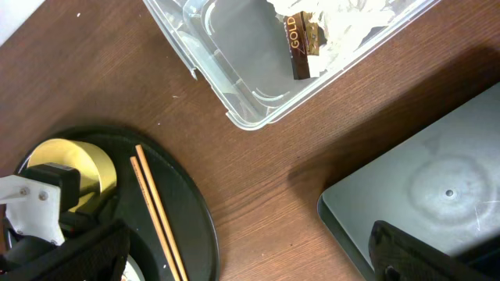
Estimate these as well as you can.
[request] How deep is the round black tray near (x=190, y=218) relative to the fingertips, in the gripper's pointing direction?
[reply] Roughly 20.6 centimeters ahead of the tips.
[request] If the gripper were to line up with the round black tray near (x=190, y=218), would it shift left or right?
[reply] Easy: left.
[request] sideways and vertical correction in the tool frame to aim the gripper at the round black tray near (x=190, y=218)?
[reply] You'd move 8.2 centimeters to the left and 17.8 centimeters down.
